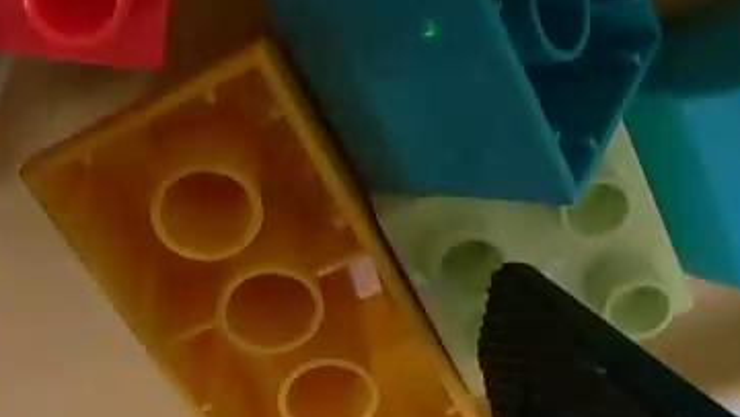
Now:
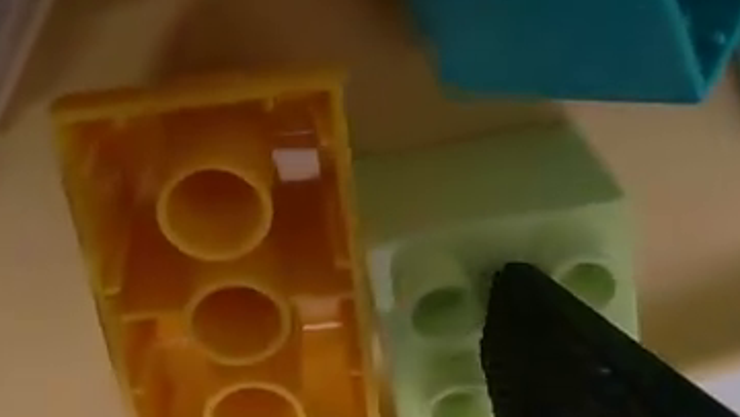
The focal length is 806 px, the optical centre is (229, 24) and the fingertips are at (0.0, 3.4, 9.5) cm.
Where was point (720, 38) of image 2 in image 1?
[590, 141]
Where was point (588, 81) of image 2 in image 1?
[476, 180]
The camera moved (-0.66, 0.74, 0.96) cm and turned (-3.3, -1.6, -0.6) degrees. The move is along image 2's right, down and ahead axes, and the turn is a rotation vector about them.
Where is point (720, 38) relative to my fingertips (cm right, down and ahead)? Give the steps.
Same point in image 1: (590, 141)
Lens distortion: small
Without the rotation = (590, 141) rotated by (3.3, 1.6, 0.6) degrees = (614, 99)
Shift in x = 614 - 720 = -106 px
Pixels from centre = 614 - 229 = 385 px
Depth = (focal length * move right - pixels from centre * move ahead) / shift = (806 * (-0.66) - 385 * 0.96) / (-106) = (-531.96 - 369.6) / (-106) = -901.56 / (-106) = 8.5 cm
Right of the camera = (x - centre x) * depth / focal length = (720 - 229) * 8.5 / 806 = 5.2 cm
Down from the camera = (y - centre y) * depth / focal length = (38 - 24) * 8.5 / 806 = 0.1 cm
Offset = (right, down, depth) - fingertips = (5.2, 0.1, 8.5) - (0.0, 3.4, 9.5) = (5.2, -3.3, -1.0) cm
Is that point where the fingertips would close? no
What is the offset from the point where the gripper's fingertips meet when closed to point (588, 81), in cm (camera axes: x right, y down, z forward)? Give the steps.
Same point in image 1: (476, 180)
Lens distortion: small
Without the rotation = (476, 180) rotated by (3.3, 1.6, 0.6) degrees = (497, 136)
Shift in x = 497 - 588 = -91 px
Pixels from centre = 497 - 229 = 268 px
Depth = (focal length * move right - pixels from centre * move ahead) / shift = (806 * (-0.66) - 268 * 0.96) / (-91) = (-531.96 - 257.28) / (-91) = -789.24 / (-91) = 8.7 cm
Right of the camera = (x - centre x) * depth / focal length = (588 - 229) * 8.7 / 806 = 3.9 cm
Down from the camera = (y - centre y) * depth / focal length = (81 - 24) * 8.7 / 806 = 0.6 cm
Offset = (right, down, depth) - fingertips = (3.9, 0.6, 8.7) - (0.0, 3.4, 9.5) = (3.9, -2.8, -0.8) cm
Is that point where the fingertips would close? no
